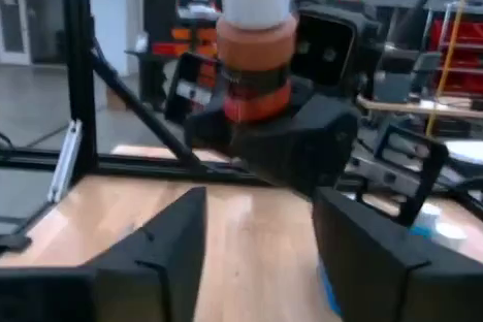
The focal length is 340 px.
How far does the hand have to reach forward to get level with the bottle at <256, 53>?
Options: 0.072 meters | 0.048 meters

0.072 meters

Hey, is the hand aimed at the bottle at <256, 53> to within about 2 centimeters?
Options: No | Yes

No

